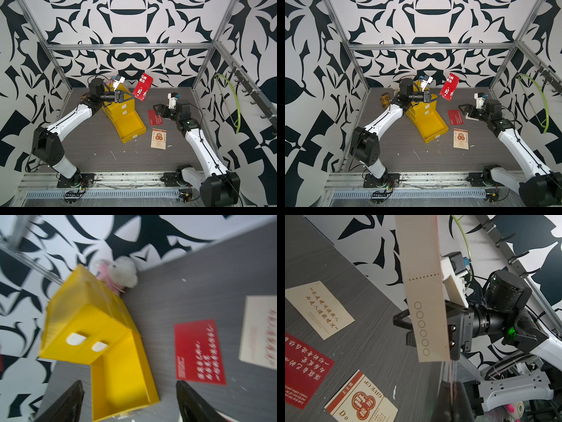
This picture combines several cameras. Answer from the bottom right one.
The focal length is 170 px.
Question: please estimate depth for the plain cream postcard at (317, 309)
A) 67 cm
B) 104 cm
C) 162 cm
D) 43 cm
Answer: D

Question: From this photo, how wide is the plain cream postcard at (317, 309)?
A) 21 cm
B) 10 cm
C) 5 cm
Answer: B

